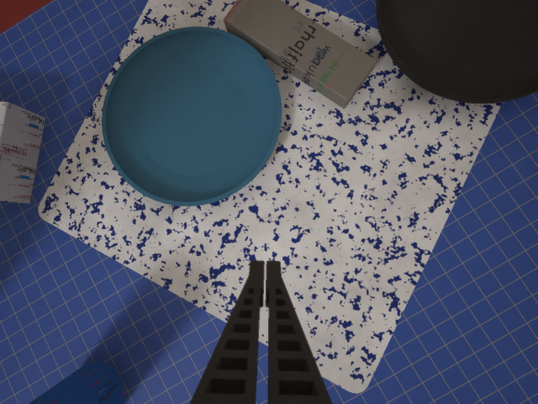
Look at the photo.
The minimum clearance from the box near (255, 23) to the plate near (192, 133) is 0.2 in.
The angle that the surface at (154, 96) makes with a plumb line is 90 deg.
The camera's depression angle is 84 deg.
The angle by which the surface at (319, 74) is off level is 1 deg.
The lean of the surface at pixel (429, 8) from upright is 90 deg.
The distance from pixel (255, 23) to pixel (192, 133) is 5.6 in.
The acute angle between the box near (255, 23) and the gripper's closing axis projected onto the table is 35 deg.
